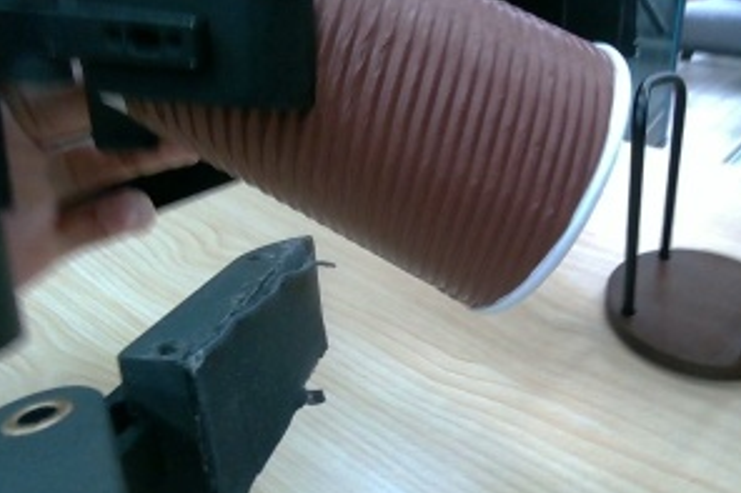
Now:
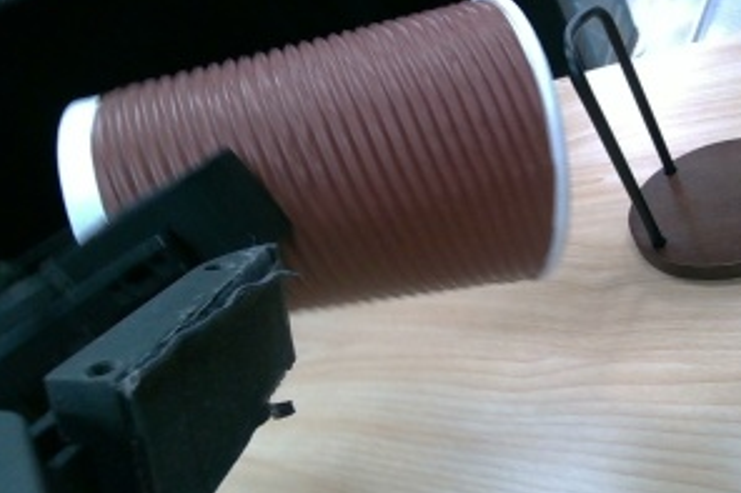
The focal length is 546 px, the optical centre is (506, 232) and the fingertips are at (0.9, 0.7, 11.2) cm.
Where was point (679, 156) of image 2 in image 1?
[678, 248]
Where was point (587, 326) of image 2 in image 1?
[527, 353]
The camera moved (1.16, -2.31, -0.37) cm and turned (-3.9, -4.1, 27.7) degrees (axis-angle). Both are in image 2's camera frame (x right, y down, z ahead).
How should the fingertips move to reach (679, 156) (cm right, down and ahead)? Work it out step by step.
Same point in image 1: (678, 248)
Lens distortion: small
With the camera's turn undone = (678, 248) rotated by (3.9, 4.1, -27.7) degrees = (700, 118)
Shift in y = 118 - 156 = -38 px
Pixels from centre = 118 - 232 = -114 px
Depth = (focal length * move down - pixels from centre * move ahead) / shift = (546 * (-2.31) - (-114) * (-0.37)) / (-38) = (-1261.26 - 42.18) / (-38) = -1303.44 / (-38) = 34.3 cm
Right of the camera = (x - centre x) * depth / focal length = (679 - 506) * 34.3 / 546 = 10.9 cm
Down from the camera = (y - centre y) * depth / focal length = (156 - 232) * 34.3 / 546 = -4.8 cm
Offset = (right, down, depth) - fingertips = (10.9, -4.8, 34.3) - (0.9, 0.7, 11.2) = (10.0, -5.5, 23.1) cm
Is that point where the fingertips would close? no
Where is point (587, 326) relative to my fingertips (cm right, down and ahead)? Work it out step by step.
Same point in image 1: (527, 353)
Lens distortion: small
With the camera's turn undone = (527, 353) rotated by (3.9, 4.1, -27.7) degrees = (609, 284)
Shift in y = 284 - 326 = -42 px
Pixels from centre = 284 - 232 = 52 px
Depth = (focal length * move down - pixels from centre * move ahead) / shift = (546 * (-2.31) - 52 * (-0.37)) / (-42) = (-1261.26 - (-19.24)) / (-42) = -1242.02 / (-42) = 29.6 cm
Right of the camera = (x - centre x) * depth / focal length = (587 - 506) * 29.6 / 546 = 4.4 cm
Down from the camera = (y - centre y) * depth / focal length = (326 - 232) * 29.6 / 546 = 5.1 cm
Offset = (right, down, depth) - fingertips = (4.4, 5.1, 29.6) - (0.9, 0.7, 11.2) = (3.5, 4.4, 18.4) cm
Is that point where the fingertips would close? no
